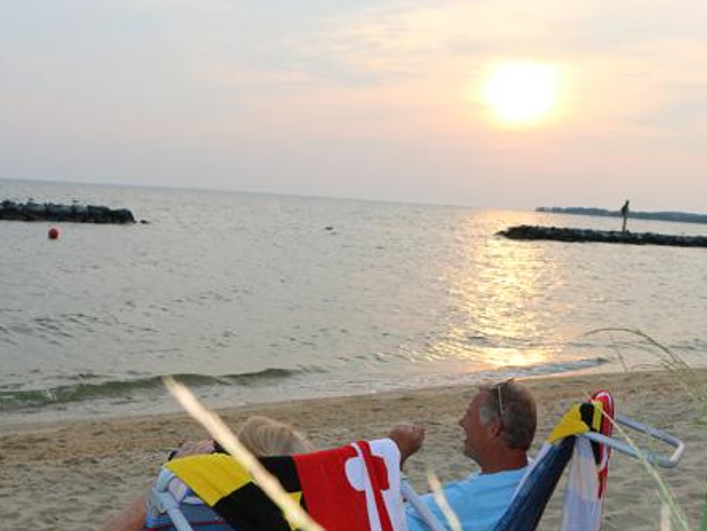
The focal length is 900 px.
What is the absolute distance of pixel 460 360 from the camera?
49.2 ft

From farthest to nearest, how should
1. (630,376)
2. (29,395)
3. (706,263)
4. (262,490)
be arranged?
(706,263) > (630,376) > (29,395) > (262,490)

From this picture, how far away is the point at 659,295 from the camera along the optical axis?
1158 inches

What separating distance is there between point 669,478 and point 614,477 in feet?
1.35

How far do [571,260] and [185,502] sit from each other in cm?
4777

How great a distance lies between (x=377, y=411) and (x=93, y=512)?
14.9ft

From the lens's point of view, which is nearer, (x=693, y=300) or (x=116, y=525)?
(x=116, y=525)

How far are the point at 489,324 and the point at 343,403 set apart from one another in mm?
10023

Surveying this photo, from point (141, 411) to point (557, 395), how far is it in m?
4.77

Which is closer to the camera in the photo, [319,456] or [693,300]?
[319,456]

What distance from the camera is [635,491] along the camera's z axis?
5431mm

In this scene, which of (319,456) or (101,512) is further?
(101,512)

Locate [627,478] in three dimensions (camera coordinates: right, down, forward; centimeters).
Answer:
(177, 137, 572)

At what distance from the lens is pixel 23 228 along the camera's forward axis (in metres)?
40.7

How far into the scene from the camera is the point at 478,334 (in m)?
18.1

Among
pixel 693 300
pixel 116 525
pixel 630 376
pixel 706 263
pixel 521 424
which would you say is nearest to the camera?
pixel 116 525

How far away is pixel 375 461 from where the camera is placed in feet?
7.00

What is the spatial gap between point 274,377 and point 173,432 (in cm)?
430

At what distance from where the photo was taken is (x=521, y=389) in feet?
9.46

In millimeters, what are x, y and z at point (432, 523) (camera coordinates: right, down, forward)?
(198, 651, 2250)

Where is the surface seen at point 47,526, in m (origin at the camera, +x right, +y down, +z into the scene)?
(-1.74, 1.48, 5.12)

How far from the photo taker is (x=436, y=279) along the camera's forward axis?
103 ft

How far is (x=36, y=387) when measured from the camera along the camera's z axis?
34.4 feet
